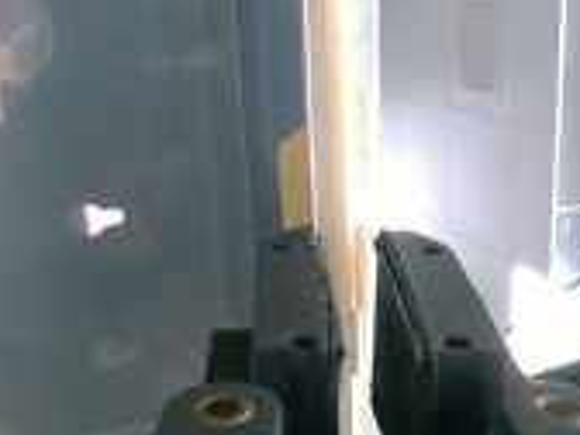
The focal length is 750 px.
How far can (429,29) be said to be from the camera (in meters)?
2.385

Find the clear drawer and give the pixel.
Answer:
(74,177)

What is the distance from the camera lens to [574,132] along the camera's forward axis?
1960 millimetres

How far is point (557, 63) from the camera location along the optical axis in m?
1.948

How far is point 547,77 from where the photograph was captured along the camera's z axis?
78.59 inches

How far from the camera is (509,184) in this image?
7.336 ft

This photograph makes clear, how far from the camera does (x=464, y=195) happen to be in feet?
8.032

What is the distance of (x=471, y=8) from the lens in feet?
7.163

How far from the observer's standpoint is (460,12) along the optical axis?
223.1 centimetres
